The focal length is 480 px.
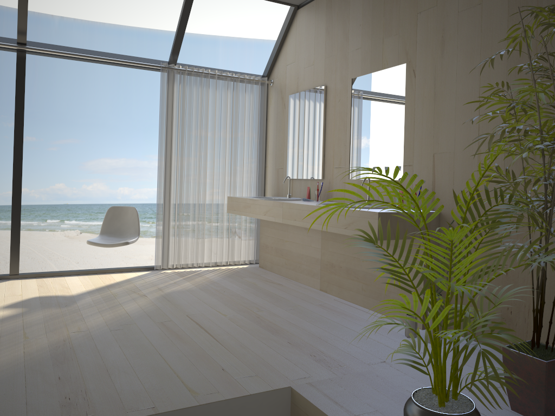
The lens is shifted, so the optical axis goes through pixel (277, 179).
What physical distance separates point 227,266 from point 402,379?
312 centimetres

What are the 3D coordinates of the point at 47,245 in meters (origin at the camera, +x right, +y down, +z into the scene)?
(-6.58, 1.90, 13.72)

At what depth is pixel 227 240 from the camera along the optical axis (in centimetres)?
515

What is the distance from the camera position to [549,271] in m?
2.54

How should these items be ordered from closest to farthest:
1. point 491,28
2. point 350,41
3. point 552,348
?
point 552,348, point 491,28, point 350,41

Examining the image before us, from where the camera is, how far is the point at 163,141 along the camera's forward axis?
4.81 metres

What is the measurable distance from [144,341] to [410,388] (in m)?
1.48

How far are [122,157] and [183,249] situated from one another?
407 inches

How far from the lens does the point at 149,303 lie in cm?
362

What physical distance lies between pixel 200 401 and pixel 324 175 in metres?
2.68

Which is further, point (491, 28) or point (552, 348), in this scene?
point (491, 28)

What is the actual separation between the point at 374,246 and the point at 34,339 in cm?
210

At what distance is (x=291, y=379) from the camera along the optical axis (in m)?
2.29

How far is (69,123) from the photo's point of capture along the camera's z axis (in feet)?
45.7

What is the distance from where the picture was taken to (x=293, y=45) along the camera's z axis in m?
5.00

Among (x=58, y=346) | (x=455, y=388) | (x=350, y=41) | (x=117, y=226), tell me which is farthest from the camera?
(x=117, y=226)

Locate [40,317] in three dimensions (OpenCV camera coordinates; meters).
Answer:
(-1.57, 0.91, 3.18)

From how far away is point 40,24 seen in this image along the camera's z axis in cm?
1358

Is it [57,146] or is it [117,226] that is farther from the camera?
[57,146]

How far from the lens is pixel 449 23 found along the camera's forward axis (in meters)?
3.18

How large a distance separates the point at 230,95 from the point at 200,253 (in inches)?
67.9

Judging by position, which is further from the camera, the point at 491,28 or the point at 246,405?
the point at 491,28

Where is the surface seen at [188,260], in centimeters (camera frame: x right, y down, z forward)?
(-92, 84, 499)
